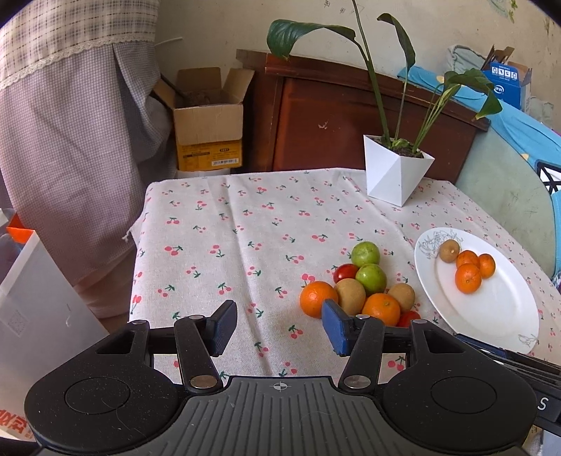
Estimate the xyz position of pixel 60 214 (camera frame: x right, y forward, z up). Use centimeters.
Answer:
(-36.4, 31.6, 4.5)

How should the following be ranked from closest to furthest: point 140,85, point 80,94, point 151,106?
1. point 80,94
2. point 140,85
3. point 151,106

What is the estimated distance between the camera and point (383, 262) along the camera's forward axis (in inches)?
10.59

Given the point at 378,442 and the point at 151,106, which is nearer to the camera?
the point at 378,442

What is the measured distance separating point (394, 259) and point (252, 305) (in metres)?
0.167

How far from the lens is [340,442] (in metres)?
0.040

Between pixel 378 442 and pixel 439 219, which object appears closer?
pixel 378 442

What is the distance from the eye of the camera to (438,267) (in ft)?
0.870

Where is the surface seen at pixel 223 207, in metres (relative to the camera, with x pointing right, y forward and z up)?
(-0.068, 0.298, 0.041)

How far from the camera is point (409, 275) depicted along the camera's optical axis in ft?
0.839

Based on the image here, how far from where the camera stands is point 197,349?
0.075 metres

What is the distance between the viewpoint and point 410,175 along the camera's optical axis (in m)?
0.336

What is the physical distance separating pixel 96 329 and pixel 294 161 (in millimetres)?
404

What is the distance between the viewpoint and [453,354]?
6.3cm

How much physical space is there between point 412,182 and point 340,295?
0.243m

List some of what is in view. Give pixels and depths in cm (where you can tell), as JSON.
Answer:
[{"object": "leafy plant", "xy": [407, 48], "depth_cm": 28.7}, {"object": "dark wooden headboard", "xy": [316, 119], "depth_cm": 34.7}, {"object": "open cardboard box", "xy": [207, 116], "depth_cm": 41.6}, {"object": "white faceted pot", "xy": [396, 172], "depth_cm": 33.0}, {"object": "checked curtain", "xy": [70, 105]}]

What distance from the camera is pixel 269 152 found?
375 mm

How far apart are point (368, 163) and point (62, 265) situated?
0.554m
